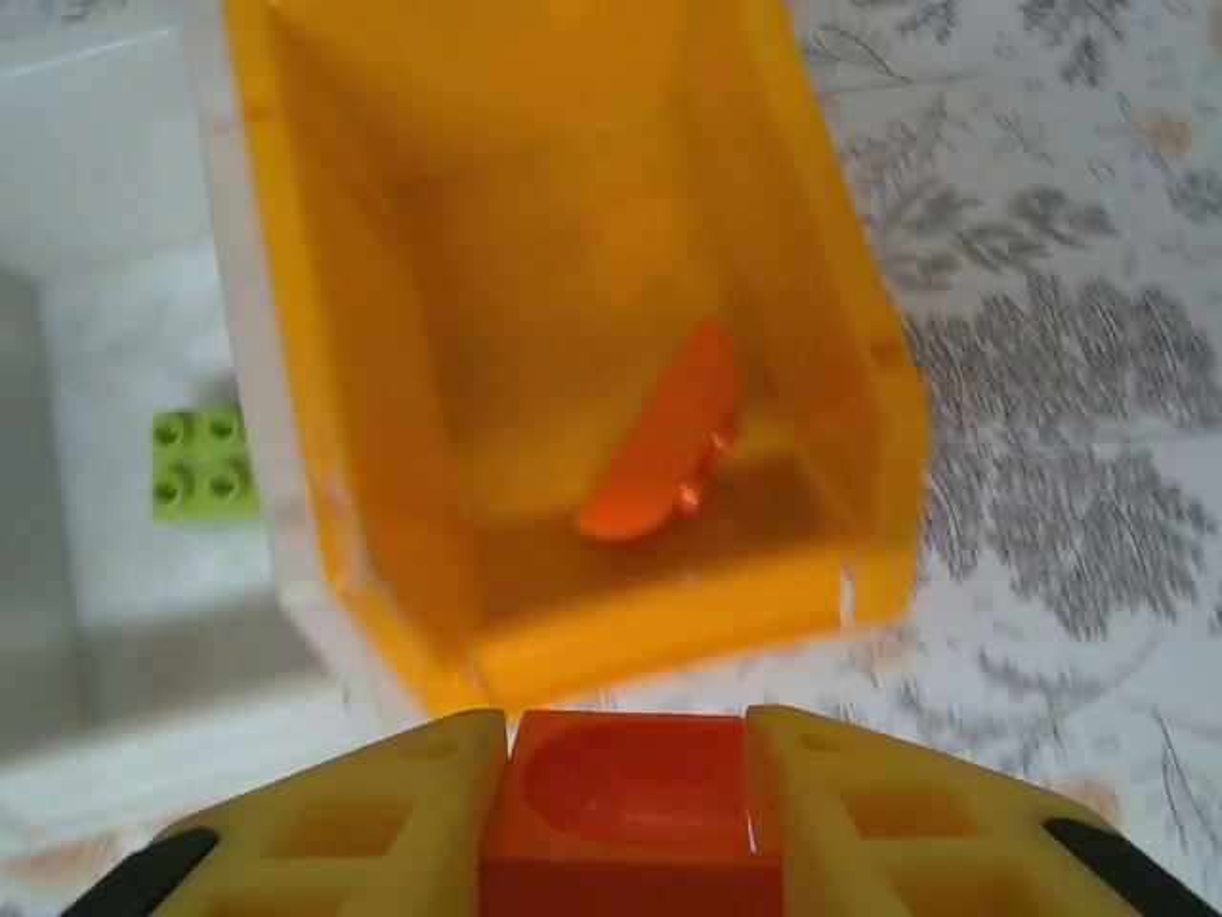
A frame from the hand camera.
Question: Moving the lime green lego @ (201, 457) horizontally to reach the curved orange lego @ (684, 430): right or left?
Answer: Right

Question: What horizontal direction, left or right, takes the lime green lego @ (201, 457) to the orange bin @ (516, 191) in this picture?
Answer: Right

Question: Does the curved orange lego @ (684, 430) measure over 1 cm across? Reply YES or NO.
Answer: YES

Question: To reach the orange bin @ (516, 191), which vertical direction in the picture must the lime green lego @ (201, 457) travel?
Answer: Up

Question: As the frame is displayed, does the curved orange lego @ (684, 430) sit down or up from the orange bin @ (516, 191)?
Answer: Down

